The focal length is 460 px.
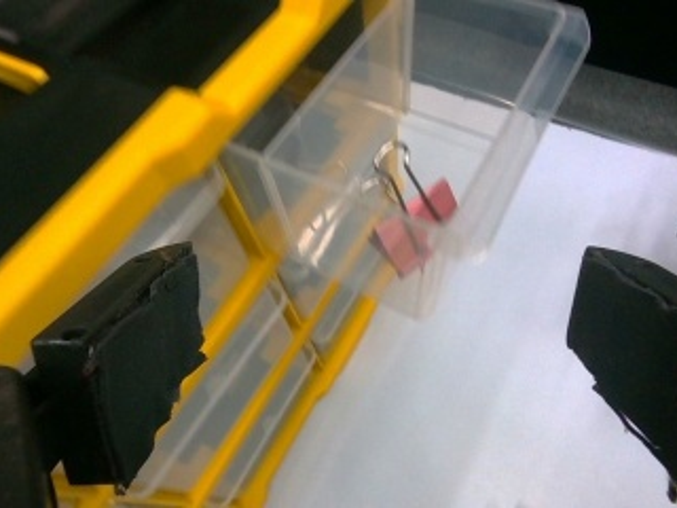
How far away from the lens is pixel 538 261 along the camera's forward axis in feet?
1.459

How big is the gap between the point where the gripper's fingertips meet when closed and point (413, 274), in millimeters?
57

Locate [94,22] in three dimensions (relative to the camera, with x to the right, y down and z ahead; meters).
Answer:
(-0.093, -0.088, 0.174)

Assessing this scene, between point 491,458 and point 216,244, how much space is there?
296mm

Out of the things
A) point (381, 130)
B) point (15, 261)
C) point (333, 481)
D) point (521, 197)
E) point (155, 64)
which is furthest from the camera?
point (521, 197)

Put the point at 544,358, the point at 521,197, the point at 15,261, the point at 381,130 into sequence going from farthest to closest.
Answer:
the point at 521,197, the point at 544,358, the point at 381,130, the point at 15,261

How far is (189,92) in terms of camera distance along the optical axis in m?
0.156

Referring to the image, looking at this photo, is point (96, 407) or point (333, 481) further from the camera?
point (333, 481)

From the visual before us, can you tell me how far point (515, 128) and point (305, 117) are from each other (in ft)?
0.241

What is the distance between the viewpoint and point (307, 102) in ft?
0.553

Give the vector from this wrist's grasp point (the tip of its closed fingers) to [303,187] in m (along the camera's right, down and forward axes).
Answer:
(-0.022, -0.030, 0.042)

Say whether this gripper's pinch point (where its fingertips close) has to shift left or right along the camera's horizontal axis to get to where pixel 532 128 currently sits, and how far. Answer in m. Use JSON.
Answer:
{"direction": "right", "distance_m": 0.056}

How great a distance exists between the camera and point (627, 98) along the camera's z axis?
1.237m

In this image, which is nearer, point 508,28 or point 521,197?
point 508,28

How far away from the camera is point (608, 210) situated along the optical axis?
464 mm

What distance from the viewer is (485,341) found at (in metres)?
0.412

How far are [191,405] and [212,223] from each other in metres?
0.088

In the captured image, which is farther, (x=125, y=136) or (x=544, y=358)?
(x=544, y=358)

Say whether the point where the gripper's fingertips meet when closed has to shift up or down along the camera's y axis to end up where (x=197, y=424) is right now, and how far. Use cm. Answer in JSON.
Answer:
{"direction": "down", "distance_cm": 7.3}

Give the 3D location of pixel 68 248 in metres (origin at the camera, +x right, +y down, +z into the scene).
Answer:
(-0.073, -0.001, 0.124)

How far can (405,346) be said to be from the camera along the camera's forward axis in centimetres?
41.8

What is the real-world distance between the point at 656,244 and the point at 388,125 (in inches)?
13.53

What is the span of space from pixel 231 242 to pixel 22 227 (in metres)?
0.087

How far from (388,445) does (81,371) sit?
0.354 meters

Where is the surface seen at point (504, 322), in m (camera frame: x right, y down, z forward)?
(0.152, 0.063, 0.419)

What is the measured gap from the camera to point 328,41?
0.198m

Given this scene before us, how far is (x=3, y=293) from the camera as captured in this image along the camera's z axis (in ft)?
0.387
